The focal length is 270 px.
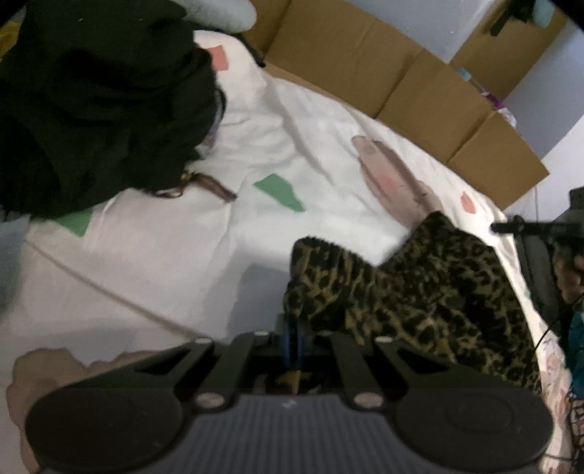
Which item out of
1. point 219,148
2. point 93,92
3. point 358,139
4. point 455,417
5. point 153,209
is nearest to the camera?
point 455,417

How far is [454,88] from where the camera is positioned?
42.5 cm

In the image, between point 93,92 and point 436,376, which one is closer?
point 436,376

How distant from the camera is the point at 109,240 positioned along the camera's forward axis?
0.17 m

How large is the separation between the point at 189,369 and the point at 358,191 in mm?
293

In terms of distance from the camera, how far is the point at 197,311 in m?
0.18

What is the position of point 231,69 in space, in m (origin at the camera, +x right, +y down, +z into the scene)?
(-0.082, -0.253, 0.304)

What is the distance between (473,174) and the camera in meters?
0.51

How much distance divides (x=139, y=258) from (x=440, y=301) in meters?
0.27

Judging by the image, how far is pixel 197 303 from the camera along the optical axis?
180 mm

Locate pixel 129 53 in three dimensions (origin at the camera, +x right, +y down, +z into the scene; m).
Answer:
(-0.105, -0.131, 0.116)

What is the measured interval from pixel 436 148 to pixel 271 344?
620 millimetres

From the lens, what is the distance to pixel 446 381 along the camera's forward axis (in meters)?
0.06

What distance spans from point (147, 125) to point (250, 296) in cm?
15.9

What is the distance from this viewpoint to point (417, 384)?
0.06 meters

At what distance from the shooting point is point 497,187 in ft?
1.60

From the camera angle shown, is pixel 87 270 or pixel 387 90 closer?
pixel 87 270

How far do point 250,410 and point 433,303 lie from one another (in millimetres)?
229

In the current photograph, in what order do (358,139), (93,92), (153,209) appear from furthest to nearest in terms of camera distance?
(358,139), (153,209), (93,92)

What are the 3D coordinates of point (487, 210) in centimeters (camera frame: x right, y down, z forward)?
(43.2, -9.9, 48.6)

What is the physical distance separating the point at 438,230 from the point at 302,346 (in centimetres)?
27.4

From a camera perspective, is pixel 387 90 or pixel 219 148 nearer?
pixel 219 148

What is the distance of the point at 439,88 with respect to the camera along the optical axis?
0.44 m
